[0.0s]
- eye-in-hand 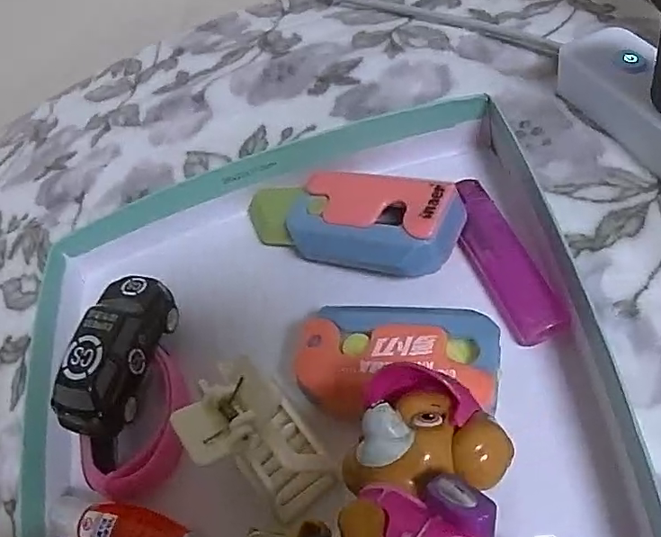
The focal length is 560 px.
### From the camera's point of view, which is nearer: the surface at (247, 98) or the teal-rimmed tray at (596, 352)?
teal-rimmed tray at (596, 352)

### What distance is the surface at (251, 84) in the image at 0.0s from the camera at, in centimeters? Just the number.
34.5

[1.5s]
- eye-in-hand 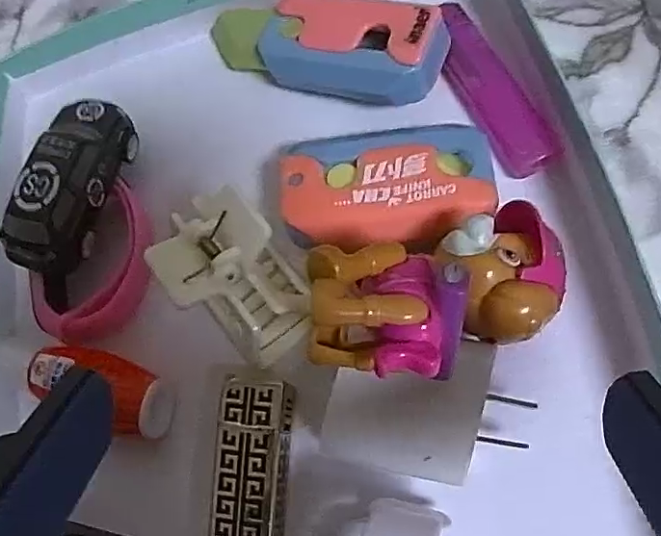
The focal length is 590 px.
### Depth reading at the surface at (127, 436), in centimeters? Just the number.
19.0

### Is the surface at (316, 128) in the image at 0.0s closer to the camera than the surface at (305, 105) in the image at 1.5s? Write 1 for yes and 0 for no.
0

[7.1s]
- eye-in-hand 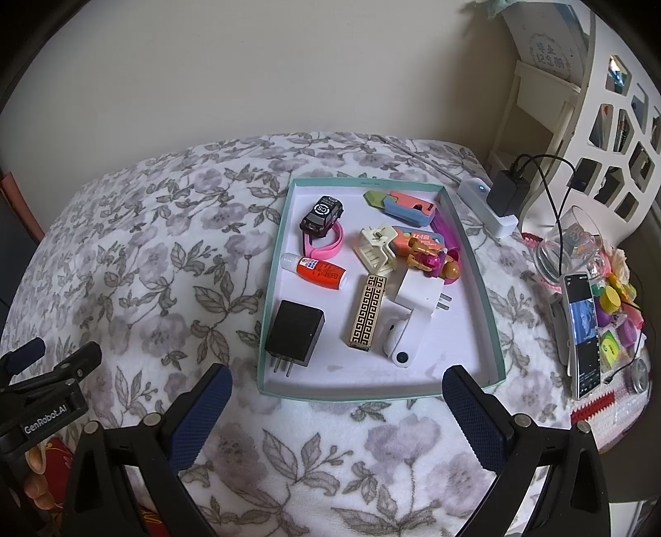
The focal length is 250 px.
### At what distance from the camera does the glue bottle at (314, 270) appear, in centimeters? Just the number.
26.5

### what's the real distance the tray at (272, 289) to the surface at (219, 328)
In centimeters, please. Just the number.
7.3

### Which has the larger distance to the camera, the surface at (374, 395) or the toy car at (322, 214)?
toy car at (322, 214)

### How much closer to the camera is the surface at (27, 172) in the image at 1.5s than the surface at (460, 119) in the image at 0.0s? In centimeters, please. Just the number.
6.0

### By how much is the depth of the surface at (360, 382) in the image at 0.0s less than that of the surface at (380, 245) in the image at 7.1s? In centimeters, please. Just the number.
7.7

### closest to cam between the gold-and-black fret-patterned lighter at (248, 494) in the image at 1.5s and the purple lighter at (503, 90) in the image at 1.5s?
gold-and-black fret-patterned lighter

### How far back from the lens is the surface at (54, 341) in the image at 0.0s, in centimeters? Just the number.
24.8

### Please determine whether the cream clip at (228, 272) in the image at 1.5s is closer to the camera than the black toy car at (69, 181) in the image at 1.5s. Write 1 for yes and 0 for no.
1

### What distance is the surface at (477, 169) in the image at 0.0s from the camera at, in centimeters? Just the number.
24.9

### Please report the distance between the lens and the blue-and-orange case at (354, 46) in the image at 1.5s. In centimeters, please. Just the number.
20.1

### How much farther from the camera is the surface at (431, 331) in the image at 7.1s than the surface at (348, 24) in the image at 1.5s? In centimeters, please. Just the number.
4.4

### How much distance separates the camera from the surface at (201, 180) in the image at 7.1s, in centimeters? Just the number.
39.7

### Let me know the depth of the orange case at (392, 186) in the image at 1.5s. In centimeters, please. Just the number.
18.3

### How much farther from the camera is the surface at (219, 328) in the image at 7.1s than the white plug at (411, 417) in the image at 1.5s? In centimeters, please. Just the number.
9.9

